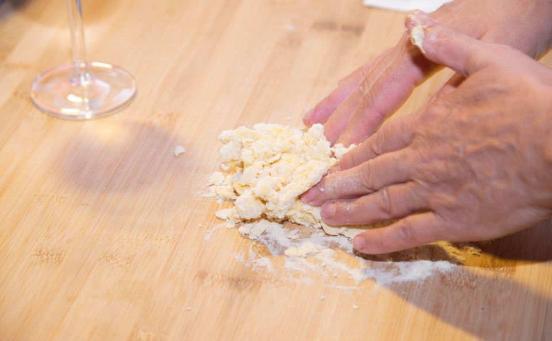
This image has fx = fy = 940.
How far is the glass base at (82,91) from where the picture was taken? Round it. 70 cm, roughly.
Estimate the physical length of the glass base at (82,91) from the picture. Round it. 8 cm, roughly.
